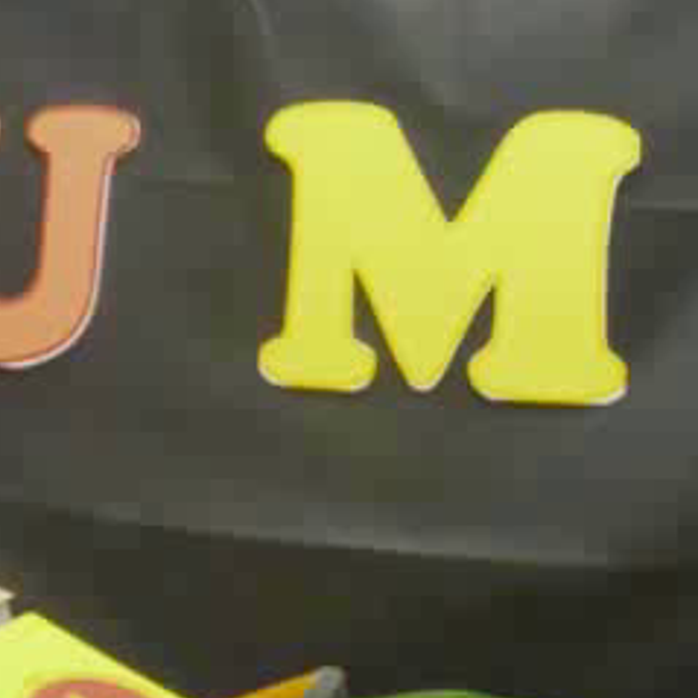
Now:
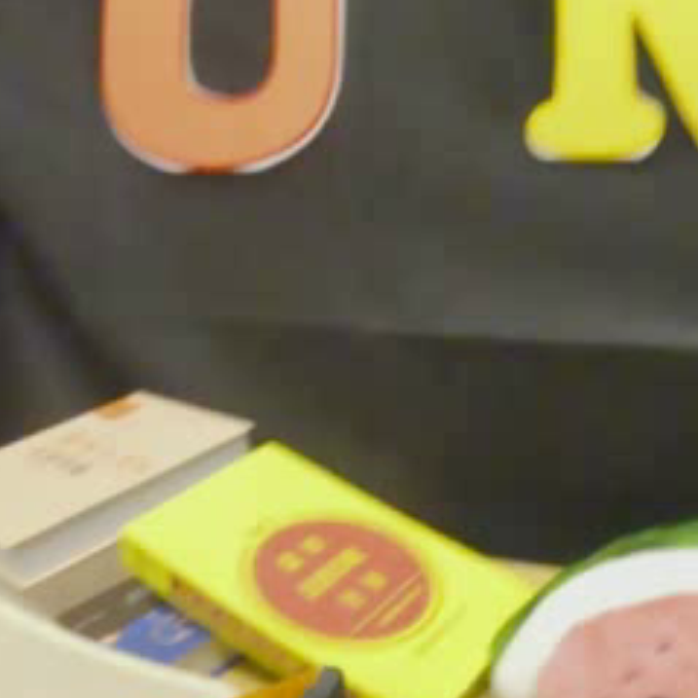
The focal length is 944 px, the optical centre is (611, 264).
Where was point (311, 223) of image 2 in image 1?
[65, 418]
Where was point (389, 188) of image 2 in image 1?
[136, 395]
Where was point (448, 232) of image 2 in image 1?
[186, 438]
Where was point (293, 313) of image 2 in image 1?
[46, 500]
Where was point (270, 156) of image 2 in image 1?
[31, 357]
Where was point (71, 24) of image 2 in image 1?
out of view
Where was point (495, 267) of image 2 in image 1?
[221, 475]
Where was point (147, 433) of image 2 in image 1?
out of view
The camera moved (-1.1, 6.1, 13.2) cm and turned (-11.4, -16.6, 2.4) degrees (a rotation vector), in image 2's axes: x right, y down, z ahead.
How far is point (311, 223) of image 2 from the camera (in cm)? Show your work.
Same point in image 1: (65, 418)
Lens distortion: too large to triangulate
Depth by eye ≈ 81.0 cm
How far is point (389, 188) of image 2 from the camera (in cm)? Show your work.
Same point in image 1: (136, 395)
Lens distortion: too large to triangulate
Depth by eye ≈ 79.0 cm
